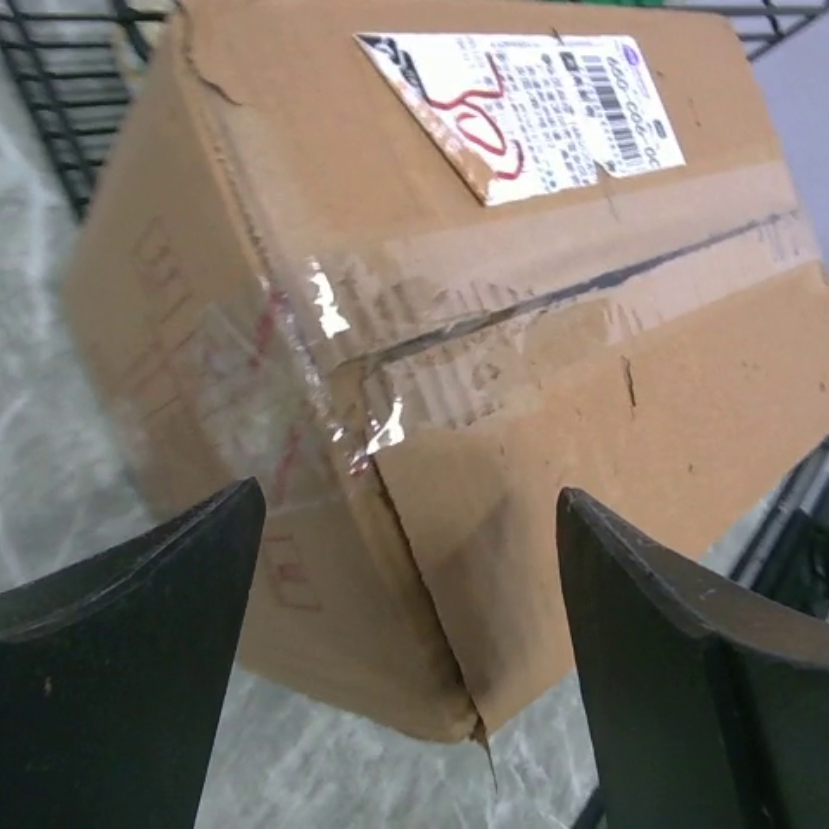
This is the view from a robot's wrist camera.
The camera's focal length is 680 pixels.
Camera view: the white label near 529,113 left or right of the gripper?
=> right
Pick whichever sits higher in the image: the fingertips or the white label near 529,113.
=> the white label near 529,113
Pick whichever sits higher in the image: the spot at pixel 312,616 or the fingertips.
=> the fingertips
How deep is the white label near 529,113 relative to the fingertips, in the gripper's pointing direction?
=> approx. 11.6 centimetres
